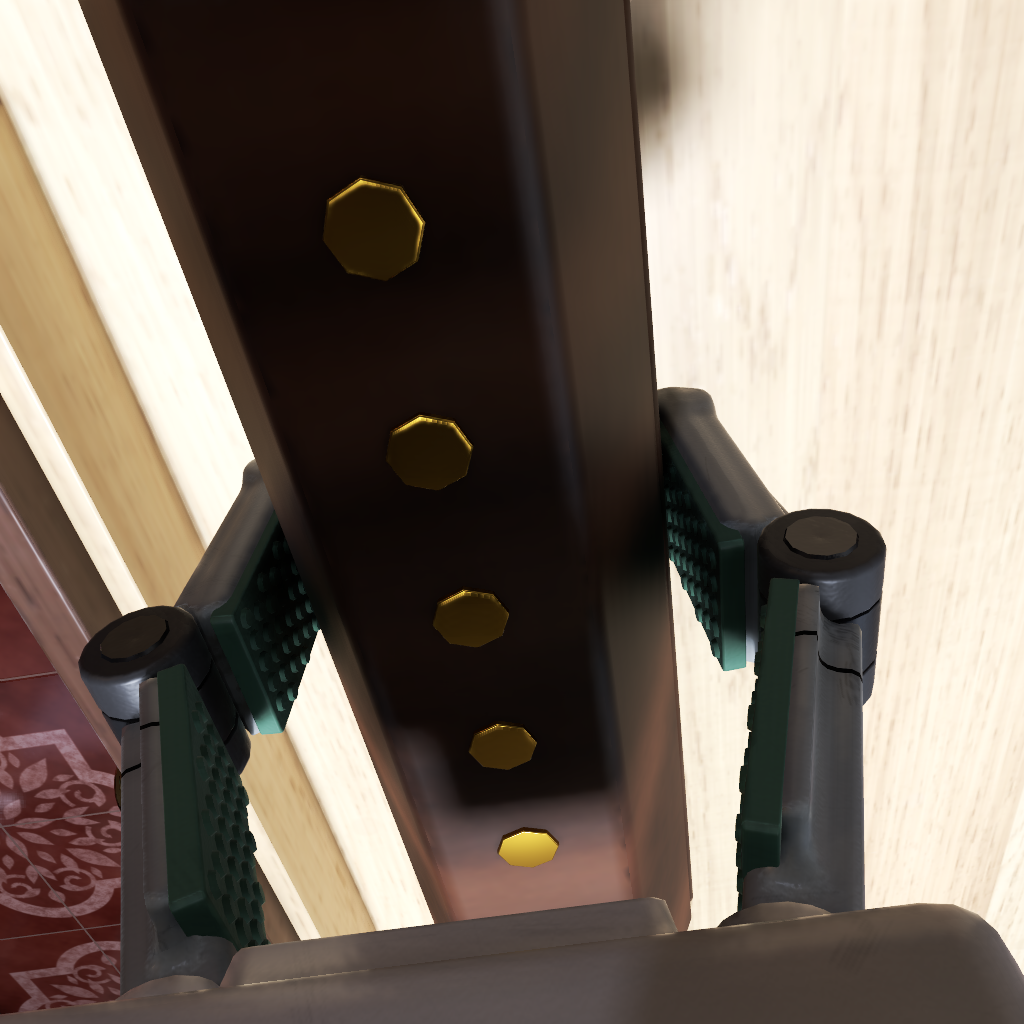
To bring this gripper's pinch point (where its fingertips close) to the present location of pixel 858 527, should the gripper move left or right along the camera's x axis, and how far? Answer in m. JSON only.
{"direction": "right", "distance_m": 0.050}

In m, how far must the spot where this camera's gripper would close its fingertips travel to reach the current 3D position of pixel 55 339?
0.153

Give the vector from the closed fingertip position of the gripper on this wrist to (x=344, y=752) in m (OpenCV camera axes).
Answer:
(-0.070, 0.109, 0.225)

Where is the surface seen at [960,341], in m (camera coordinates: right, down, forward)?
(0.147, -0.056, 0.282)

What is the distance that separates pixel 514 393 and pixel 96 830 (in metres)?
1.611

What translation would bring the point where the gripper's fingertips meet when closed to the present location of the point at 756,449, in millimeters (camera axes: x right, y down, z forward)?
(91, -20, 144)

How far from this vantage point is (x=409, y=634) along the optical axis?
112 millimetres

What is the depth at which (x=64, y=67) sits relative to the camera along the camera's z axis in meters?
0.227

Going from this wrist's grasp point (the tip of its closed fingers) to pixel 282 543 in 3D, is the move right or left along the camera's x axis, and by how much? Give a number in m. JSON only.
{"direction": "left", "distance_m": 0.033}

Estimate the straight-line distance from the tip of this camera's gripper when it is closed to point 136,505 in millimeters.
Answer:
159

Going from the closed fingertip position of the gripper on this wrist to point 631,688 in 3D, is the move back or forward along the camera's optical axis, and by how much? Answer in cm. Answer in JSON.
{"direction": "back", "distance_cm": 2.9}

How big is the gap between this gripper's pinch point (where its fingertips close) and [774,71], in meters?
0.160

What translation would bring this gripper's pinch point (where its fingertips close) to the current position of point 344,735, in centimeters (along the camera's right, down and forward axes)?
(-6.8, 10.0, 21.8)

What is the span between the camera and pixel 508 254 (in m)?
0.084

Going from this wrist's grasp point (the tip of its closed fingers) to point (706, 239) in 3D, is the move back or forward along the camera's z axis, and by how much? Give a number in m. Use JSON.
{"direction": "forward", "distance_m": 0.101}

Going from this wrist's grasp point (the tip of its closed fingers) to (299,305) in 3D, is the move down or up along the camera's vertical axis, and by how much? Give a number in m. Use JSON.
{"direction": "up", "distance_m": 0.019}

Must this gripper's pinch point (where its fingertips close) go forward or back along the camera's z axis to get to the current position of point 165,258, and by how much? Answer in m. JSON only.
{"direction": "forward", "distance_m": 0.098}

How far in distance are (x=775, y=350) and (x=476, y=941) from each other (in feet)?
0.817

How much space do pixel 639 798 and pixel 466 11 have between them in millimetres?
116

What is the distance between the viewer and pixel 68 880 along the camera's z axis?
151.5 centimetres
